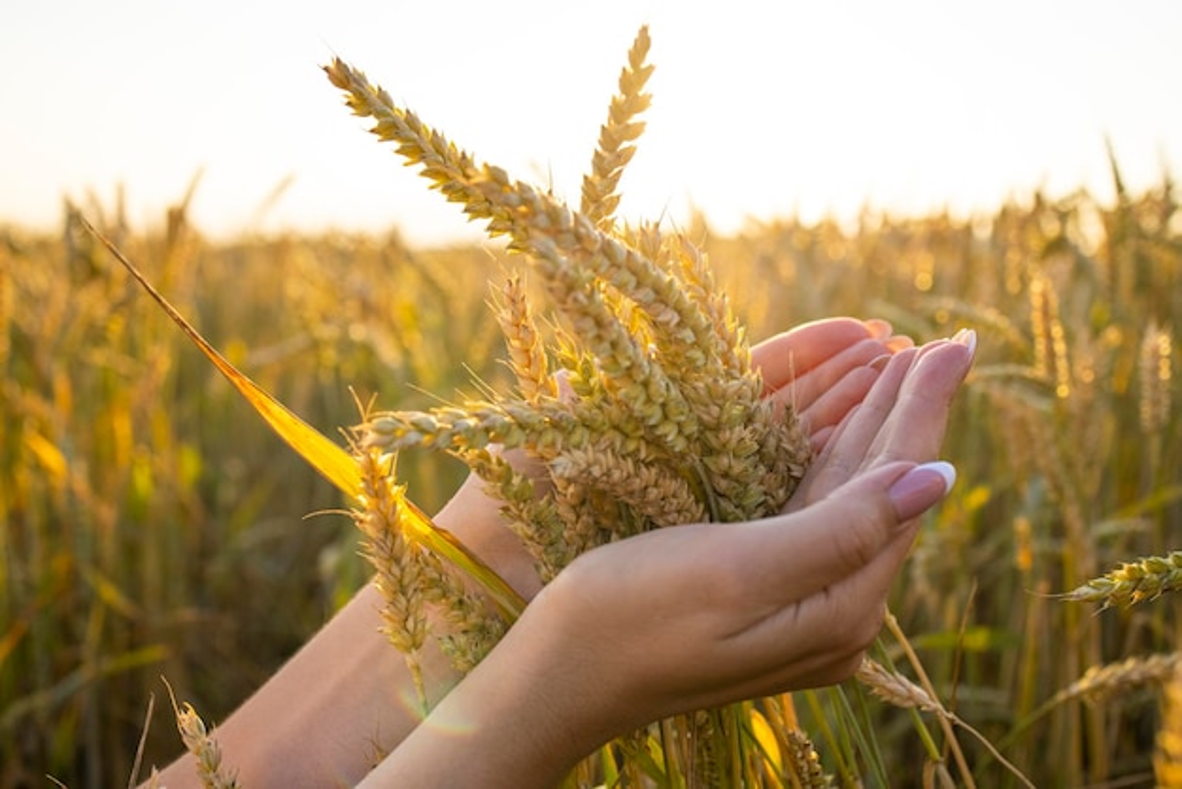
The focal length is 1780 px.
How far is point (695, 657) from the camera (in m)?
0.506
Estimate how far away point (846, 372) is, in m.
0.672
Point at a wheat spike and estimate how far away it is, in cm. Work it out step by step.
Position in the image: (393, 561)
Edge pixels: (369, 450), (425, 708)
Apparent size = √((425 − 369)² + (708 − 450)²) = 264 px
Real size ≈ 7.8 cm
Distance = focal length × real size / apparent size = 1780 × 7.8 / 264 = 52.6 cm
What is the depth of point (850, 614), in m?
0.510
